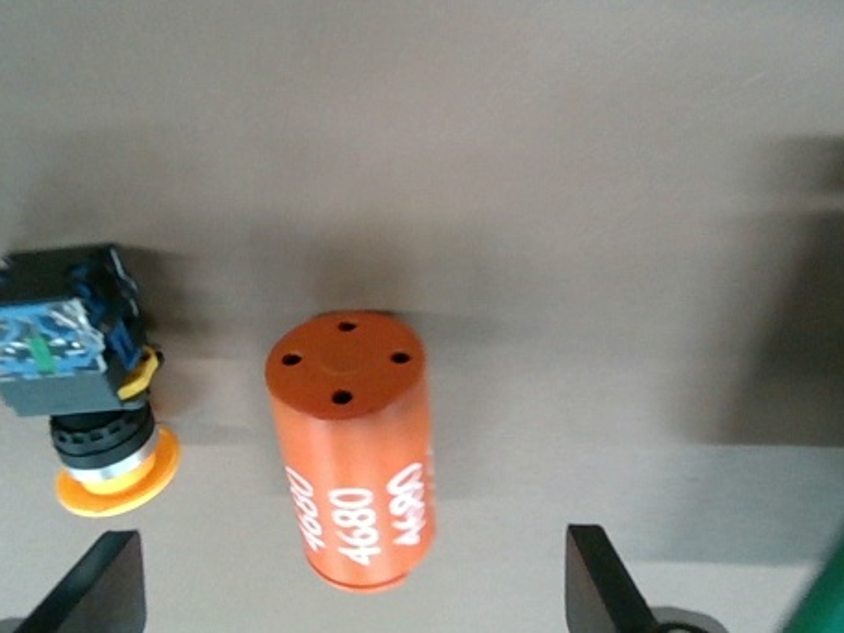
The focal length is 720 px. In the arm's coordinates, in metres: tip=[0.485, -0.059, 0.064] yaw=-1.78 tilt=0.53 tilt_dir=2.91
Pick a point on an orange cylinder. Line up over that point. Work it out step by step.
Orange cylinder: at (347, 374)
Where the gripper would land: (365, 437)
Error right in the picture ~ -0.005 m
Error up in the picture ~ 0.008 m
Picture right, in the arm's axes = (cos(yaw), sin(yaw)) = (cos(-1.78), sin(-1.78)) = (-0.208, -0.978)
Picture up, in the arm's axes = (-sin(yaw), cos(yaw)) = (0.978, -0.208)
Move = error right * picture right + error up * picture up = -0.005 * (-0.208, -0.978) + 0.008 * (0.978, -0.208) = (0.009, 0.003) m
New position = tip + move = (0.485, -0.059) + (0.009, 0.003) = (0.494, -0.056) m
Distance to move = sqrt(0.009**2 + 0.003**2) = 0.009 m
Already lined up (within 0.02 m)? 0.009 < 0.02, so yes
